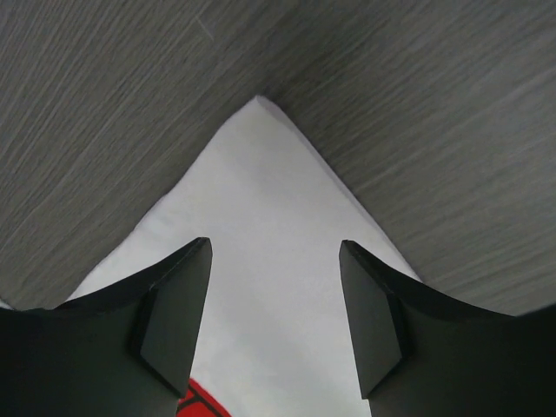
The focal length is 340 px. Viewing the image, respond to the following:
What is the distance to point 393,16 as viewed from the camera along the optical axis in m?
0.157

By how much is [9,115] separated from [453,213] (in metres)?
0.306

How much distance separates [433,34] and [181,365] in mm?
173

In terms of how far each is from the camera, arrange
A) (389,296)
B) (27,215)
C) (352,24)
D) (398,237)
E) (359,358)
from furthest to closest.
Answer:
1. (27,215)
2. (398,237)
3. (352,24)
4. (359,358)
5. (389,296)

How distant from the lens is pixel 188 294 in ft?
0.391

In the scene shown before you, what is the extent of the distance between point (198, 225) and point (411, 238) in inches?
5.39

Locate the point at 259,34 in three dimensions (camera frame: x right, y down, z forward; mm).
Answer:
(-10, -90, 176)

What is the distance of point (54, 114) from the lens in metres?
0.233

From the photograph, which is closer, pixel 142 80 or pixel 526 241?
pixel 526 241

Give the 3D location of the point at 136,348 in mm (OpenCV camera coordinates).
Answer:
(-32, 32, 77)

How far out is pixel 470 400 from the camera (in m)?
0.057

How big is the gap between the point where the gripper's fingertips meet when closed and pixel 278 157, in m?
0.068

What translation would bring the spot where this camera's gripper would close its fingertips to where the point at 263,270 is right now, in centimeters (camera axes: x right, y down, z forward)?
(-0.8, 2.5, 8.3)

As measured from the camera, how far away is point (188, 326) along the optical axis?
0.119m

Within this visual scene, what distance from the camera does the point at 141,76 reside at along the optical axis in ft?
0.669

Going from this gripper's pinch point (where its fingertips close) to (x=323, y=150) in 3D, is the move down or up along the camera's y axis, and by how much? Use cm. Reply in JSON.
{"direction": "up", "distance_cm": 5.0}

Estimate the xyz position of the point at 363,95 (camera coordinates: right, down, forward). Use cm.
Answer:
(4.3, -5.8, 17.3)

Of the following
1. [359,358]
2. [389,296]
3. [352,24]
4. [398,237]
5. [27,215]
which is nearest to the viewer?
[389,296]

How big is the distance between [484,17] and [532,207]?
9.4 centimetres

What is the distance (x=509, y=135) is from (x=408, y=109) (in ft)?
0.159

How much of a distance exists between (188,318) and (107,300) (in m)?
0.043

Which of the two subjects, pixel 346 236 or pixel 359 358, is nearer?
pixel 359 358

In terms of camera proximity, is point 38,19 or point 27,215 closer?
point 38,19

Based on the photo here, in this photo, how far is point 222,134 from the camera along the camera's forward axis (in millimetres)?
203

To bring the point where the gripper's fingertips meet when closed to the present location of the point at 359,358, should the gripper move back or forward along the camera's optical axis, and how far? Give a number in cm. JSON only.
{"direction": "back", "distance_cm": 3.0}

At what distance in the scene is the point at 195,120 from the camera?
20.4 cm

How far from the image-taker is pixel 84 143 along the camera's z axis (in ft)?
0.772
